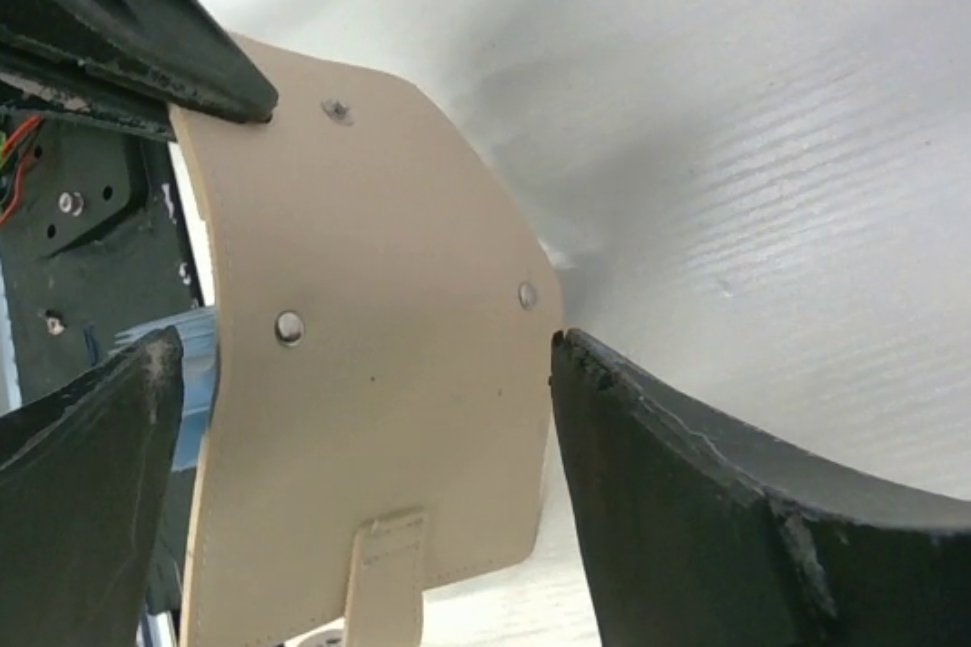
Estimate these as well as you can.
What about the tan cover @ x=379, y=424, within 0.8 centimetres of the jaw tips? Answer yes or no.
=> No
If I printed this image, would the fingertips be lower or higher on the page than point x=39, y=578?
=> Higher
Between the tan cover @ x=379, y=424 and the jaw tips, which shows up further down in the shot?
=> The tan cover @ x=379, y=424
